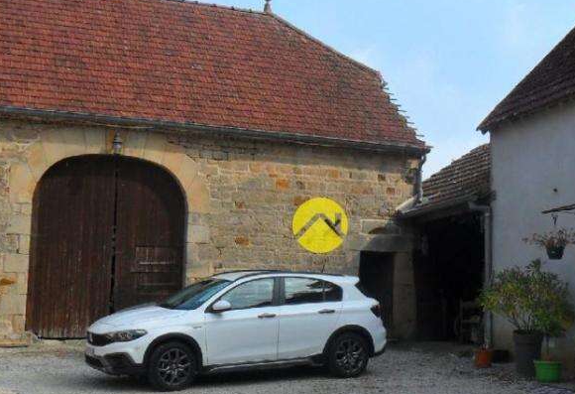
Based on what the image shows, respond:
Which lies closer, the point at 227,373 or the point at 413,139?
the point at 227,373

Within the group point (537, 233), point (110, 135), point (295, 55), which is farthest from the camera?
point (295, 55)

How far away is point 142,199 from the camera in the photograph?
15.1 metres

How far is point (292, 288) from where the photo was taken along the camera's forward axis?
36.0 ft

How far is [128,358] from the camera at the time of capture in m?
9.87

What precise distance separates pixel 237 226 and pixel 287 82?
3.38 meters

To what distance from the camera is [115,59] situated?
52.1ft

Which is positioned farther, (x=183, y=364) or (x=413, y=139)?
(x=413, y=139)

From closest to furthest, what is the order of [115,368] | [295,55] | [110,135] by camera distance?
[115,368] → [110,135] → [295,55]

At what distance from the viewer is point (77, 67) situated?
50.5 feet

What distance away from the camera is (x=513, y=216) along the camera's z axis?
13273 millimetres

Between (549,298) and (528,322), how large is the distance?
65 centimetres

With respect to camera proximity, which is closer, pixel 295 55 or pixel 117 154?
pixel 117 154

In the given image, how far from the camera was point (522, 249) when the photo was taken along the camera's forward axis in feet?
42.2

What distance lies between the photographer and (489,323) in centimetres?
1362

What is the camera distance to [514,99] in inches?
530

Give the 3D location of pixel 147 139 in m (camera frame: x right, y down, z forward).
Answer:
(-2.45, -1.00, 14.93)

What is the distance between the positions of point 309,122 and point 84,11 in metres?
4.98

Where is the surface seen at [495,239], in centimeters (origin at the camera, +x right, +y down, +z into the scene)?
(343, 70, 1379)

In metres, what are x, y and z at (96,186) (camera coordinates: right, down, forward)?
(-3.33, -0.18, 14.92)

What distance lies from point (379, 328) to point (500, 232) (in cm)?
339

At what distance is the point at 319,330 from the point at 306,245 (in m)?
4.80

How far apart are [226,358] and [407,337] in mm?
6497
